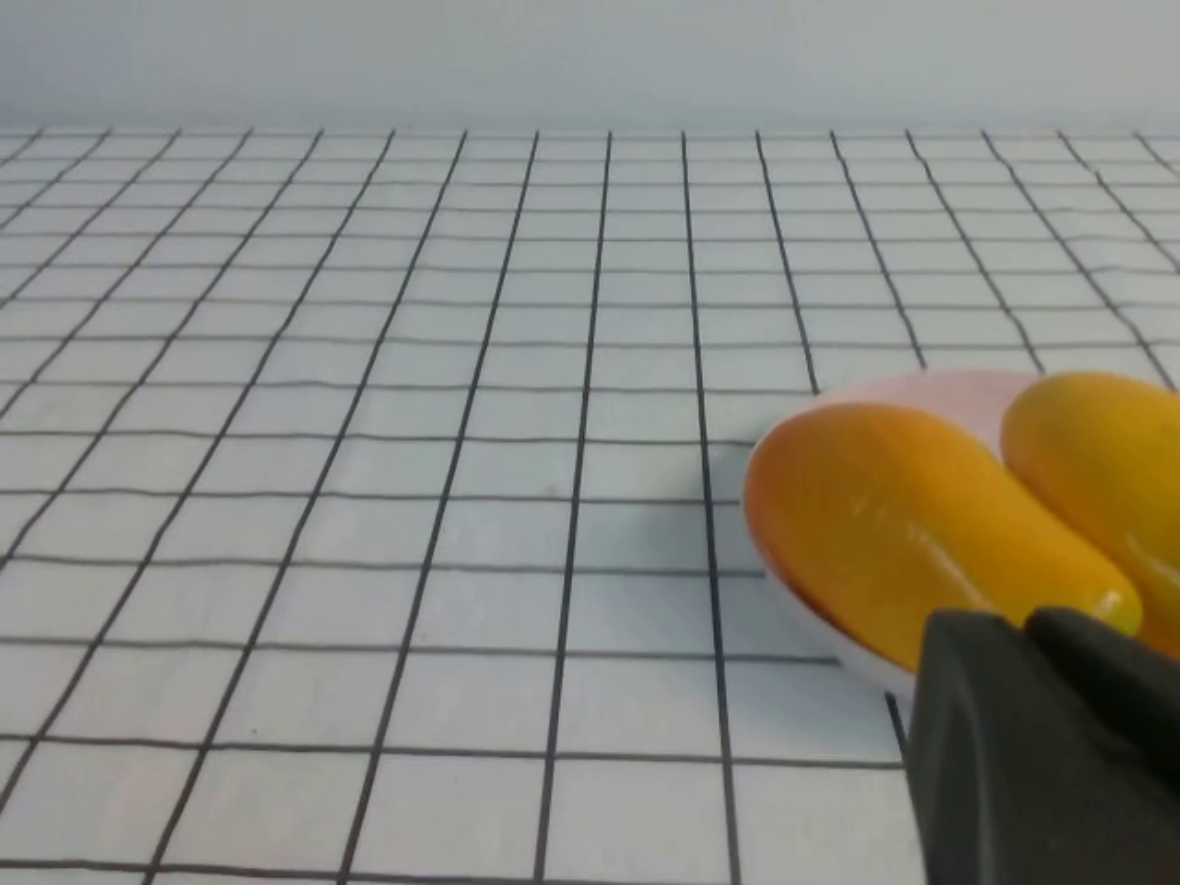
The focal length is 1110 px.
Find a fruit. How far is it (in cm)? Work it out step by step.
Position in the image: (887, 515)
Edge pixels: (855, 638), (1006, 472)
Apparent span = √((1006 − 855)² + (638 − 472)²) = 224 px
Real span ≈ 6.5 cm
Depth = focal length × real span / apparent span = 1110 × 6.5 / 224 = 32.2 cm
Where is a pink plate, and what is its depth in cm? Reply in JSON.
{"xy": [972, 401], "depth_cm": 44.2}
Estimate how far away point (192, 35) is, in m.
0.774
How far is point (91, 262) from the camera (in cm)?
61.7
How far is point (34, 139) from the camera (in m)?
0.804
